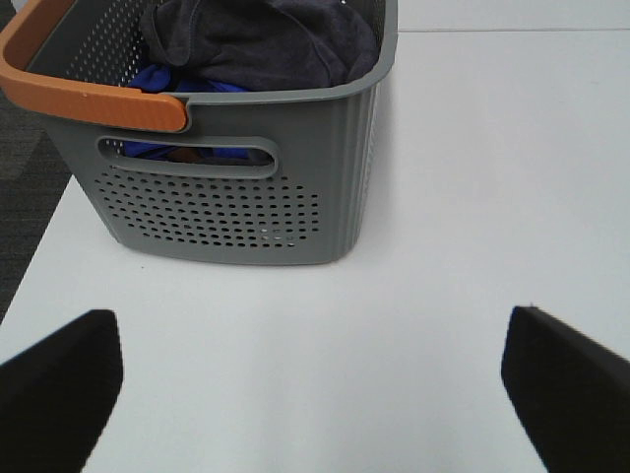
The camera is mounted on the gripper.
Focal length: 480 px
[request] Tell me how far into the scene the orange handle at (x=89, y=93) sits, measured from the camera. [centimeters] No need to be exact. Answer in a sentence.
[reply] The range from the camera to the orange handle at (x=89, y=93) is 28 centimeters.
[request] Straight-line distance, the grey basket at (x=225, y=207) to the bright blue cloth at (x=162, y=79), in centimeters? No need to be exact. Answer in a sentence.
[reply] Going straight from the grey basket at (x=225, y=207) to the bright blue cloth at (x=162, y=79) covers 21 centimeters.
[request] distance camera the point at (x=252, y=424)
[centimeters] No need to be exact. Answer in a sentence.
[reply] The point at (x=252, y=424) sits 35 centimeters from the camera.
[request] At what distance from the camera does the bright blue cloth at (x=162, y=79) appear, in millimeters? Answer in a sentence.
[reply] The camera sees the bright blue cloth at (x=162, y=79) at a depth of 500 millimeters.
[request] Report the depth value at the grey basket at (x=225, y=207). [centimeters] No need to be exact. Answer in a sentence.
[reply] The distance from the camera to the grey basket at (x=225, y=207) is 36 centimeters.
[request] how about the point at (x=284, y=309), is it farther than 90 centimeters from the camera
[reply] No
